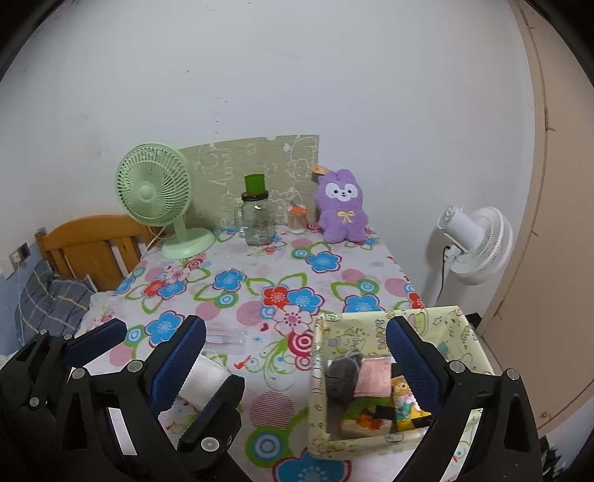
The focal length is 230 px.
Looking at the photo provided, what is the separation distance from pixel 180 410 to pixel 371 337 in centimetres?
27.2

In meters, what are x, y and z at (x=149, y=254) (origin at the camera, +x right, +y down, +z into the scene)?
(-0.451, 0.000, 0.606)

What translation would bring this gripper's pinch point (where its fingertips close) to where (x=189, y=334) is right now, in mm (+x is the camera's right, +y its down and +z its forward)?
(-49, 0, -38)

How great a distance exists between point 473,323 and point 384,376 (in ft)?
4.511

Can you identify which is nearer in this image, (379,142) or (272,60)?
(272,60)

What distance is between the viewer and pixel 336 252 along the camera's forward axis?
562 mm

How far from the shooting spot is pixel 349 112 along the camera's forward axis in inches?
22.22

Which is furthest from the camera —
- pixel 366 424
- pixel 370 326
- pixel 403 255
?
pixel 403 255

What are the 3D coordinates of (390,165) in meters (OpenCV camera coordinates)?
(0.304, -0.285, 0.646)

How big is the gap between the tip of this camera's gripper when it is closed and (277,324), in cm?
25.5

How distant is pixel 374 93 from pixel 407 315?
0.632 metres

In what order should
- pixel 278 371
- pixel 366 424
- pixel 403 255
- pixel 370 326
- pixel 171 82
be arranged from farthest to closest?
pixel 403 255 → pixel 171 82 → pixel 278 371 → pixel 370 326 → pixel 366 424

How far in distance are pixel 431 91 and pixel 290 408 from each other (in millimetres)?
901

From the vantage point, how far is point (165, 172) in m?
0.424

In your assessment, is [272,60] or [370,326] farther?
[272,60]

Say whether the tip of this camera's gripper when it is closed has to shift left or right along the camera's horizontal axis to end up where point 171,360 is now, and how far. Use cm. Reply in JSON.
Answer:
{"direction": "left", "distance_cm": 4.9}

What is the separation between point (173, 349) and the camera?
0.258 ft

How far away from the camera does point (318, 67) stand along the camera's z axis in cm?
49.1

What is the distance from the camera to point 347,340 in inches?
10.41

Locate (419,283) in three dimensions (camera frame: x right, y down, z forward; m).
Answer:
(0.543, 0.126, 0.888)

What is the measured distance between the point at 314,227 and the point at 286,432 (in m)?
0.574

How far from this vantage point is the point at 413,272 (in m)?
0.857

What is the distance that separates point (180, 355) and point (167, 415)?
252 mm

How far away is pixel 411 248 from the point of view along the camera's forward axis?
80.0 cm

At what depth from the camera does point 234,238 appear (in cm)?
66.0

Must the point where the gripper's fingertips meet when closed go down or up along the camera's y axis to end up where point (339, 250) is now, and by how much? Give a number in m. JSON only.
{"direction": "up", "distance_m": 0.045}

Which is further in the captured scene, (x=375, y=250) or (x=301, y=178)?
(x=301, y=178)
